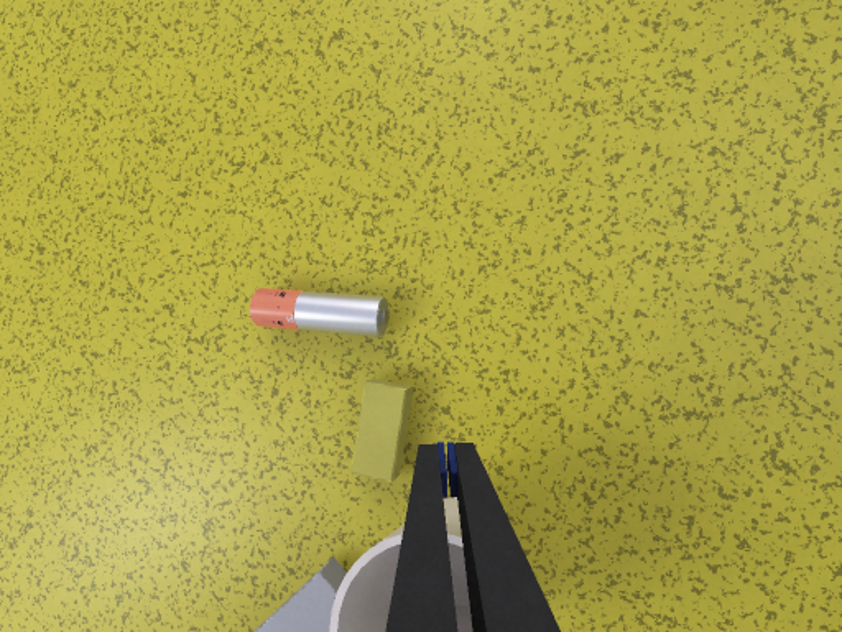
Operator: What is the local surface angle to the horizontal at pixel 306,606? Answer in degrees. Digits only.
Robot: 0
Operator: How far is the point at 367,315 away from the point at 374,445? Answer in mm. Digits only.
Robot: 64
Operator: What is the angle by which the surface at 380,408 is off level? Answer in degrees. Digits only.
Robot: 0
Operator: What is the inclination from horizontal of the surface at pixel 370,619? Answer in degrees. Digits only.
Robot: 81
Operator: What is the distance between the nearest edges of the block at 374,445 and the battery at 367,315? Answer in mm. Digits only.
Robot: 22
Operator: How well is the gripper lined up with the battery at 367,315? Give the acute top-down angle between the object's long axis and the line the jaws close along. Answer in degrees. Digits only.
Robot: 7
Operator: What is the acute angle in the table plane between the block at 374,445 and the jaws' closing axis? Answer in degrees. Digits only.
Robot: 79
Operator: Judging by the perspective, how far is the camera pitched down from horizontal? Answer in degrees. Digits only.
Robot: 77
